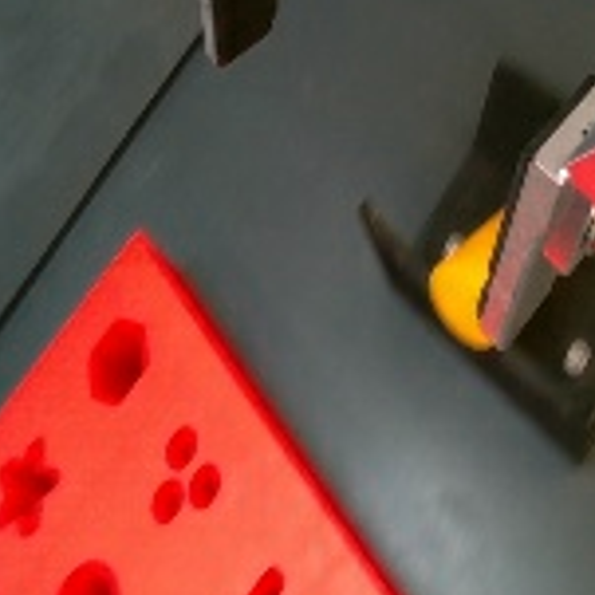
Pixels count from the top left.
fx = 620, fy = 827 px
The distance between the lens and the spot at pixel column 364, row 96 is 15in.
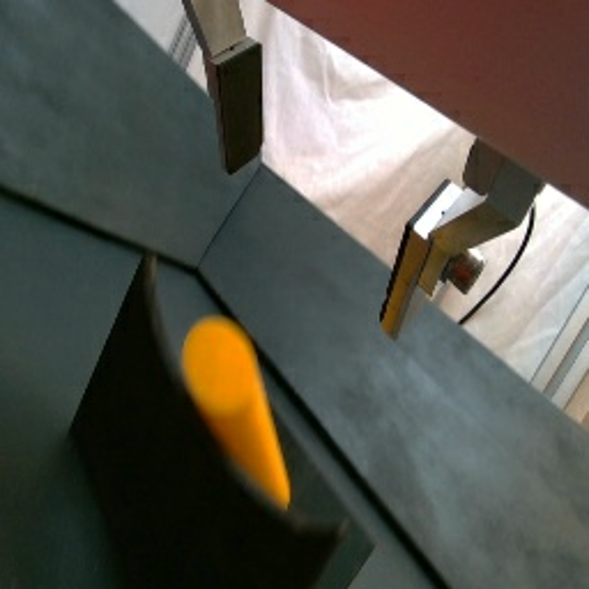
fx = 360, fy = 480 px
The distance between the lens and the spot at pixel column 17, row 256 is 10in.
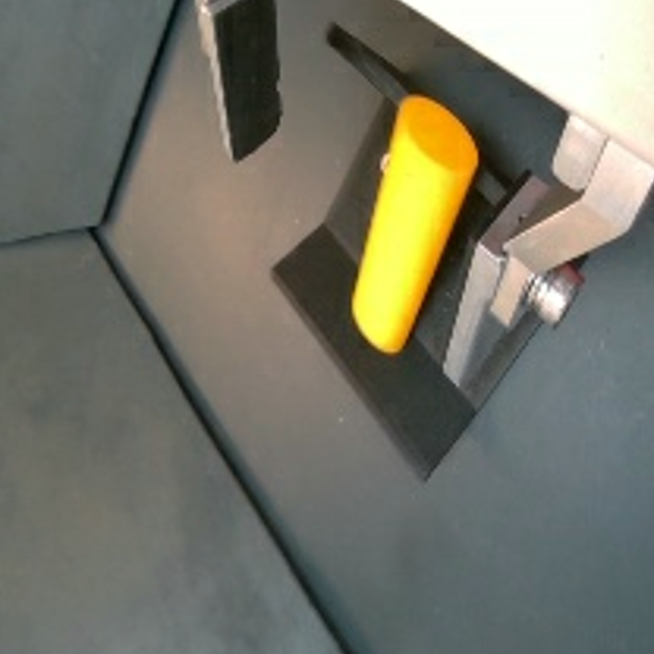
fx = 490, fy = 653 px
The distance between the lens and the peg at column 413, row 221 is 8in.
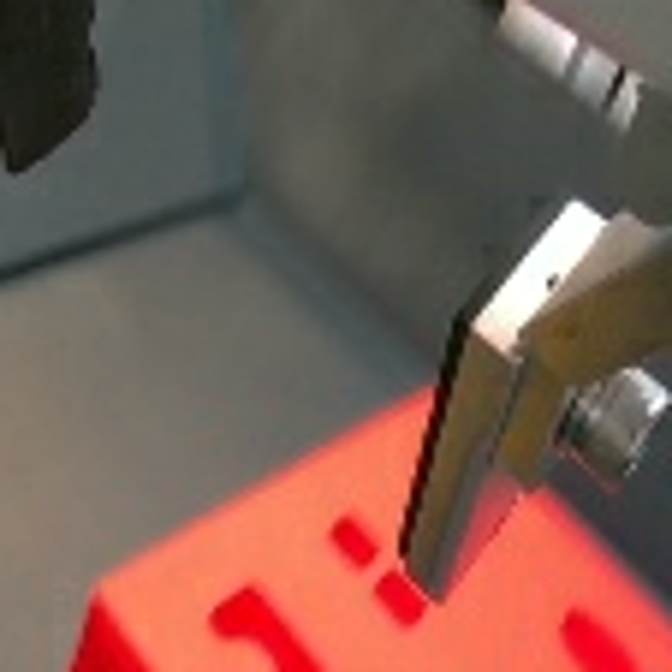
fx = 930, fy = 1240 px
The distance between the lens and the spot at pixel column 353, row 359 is 22in.
